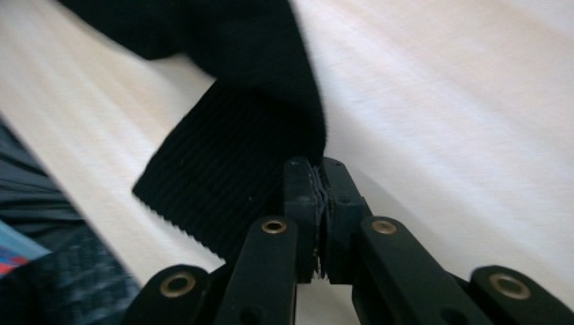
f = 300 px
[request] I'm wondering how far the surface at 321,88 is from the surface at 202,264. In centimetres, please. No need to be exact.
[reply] 8 centimetres or so.
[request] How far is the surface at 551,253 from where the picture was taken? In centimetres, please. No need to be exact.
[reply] Around 10 centimetres.
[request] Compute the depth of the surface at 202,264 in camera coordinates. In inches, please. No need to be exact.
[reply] 4 inches.
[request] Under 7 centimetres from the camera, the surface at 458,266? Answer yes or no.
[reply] no
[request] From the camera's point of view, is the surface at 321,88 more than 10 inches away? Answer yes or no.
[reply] no
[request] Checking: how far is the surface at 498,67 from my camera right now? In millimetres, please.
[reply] Somewhere near 120 millimetres.
